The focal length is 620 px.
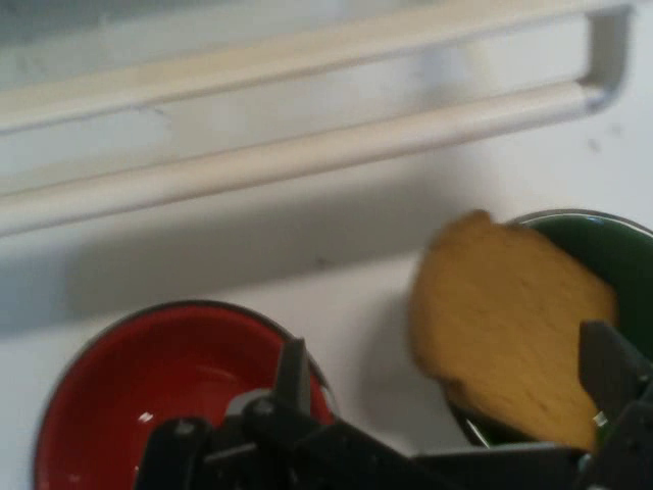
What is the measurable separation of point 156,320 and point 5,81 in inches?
9.11

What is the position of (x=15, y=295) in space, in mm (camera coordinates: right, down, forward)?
(-199, 33, 398)

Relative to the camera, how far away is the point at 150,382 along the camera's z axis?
0.365 meters

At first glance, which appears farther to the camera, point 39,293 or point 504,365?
point 39,293

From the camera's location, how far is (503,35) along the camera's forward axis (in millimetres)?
448

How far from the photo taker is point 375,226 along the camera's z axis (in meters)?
0.407

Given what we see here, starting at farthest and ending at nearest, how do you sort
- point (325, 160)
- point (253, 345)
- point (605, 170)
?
point (605, 170)
point (253, 345)
point (325, 160)

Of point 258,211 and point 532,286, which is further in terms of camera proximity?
point 258,211

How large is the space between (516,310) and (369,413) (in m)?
0.111

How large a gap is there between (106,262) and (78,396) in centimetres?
9.6

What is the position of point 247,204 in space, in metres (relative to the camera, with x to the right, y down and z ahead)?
(-0.054, -0.027, 0.413)

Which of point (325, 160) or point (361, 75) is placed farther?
point (361, 75)

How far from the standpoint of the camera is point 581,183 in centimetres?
41.1

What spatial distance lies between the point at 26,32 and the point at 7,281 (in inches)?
7.49

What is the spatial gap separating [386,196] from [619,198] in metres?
0.151

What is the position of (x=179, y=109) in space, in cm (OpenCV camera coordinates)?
(-10.4, -9.5, 43.7)

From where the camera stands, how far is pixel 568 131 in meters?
0.423

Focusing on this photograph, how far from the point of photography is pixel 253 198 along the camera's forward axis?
414 millimetres

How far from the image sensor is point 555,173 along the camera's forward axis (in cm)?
41.4

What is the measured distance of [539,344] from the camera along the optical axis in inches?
12.81

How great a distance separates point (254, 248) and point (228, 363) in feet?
0.257

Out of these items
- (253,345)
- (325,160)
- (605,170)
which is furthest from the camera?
(605,170)

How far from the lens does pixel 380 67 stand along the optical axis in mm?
443
